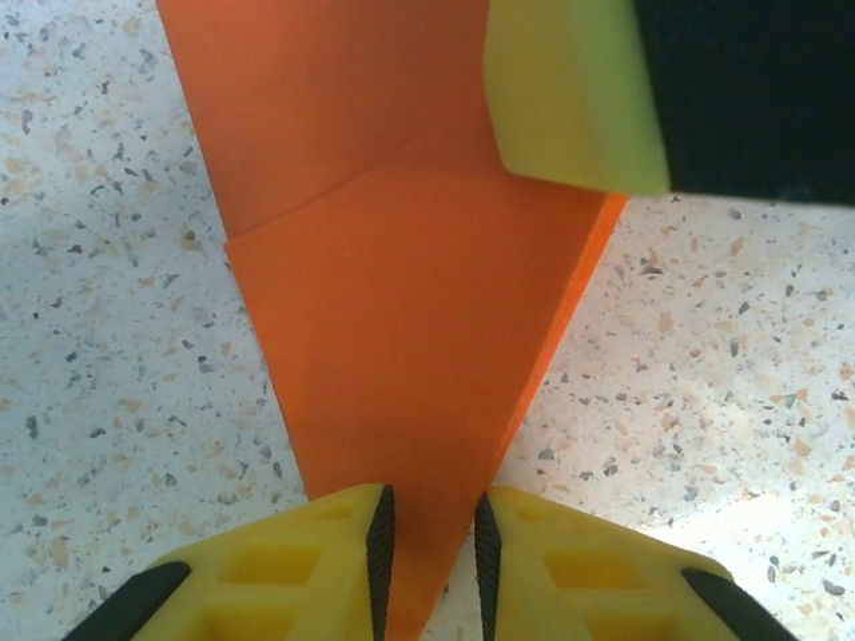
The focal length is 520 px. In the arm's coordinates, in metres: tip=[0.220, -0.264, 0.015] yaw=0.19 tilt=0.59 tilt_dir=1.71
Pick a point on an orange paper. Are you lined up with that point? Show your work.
Orange paper: pixel (410, 274)
Spot straight below the gripper: (433, 505)
Offset right in the picture ~ -0.005 m
Offset up in the picture ~ 0.043 m
Picture right, in the arm's axes = (cos(yaw), sin(yaw)) = (cos(0.19), sin(0.19)) = (0.982, 0.189)
Picture up, in the arm's axes = (-sin(yaw), cos(yaw)) = (-0.189, 0.982)
Move = offset right * picture right + offset up * picture up = -0.005 * (0.982, 0.189) + 0.043 * (-0.189, 0.982) = (-0.013, 0.041) m
New position = tip + move = (0.220, -0.264) + (-0.013, 0.041) = (0.207, -0.223) m
Length of the move = sqrt((-0.013)**2 + 0.041**2) = 0.043 m
Lined up (within 0.02 m)? 0.043 >= 0.02, so no
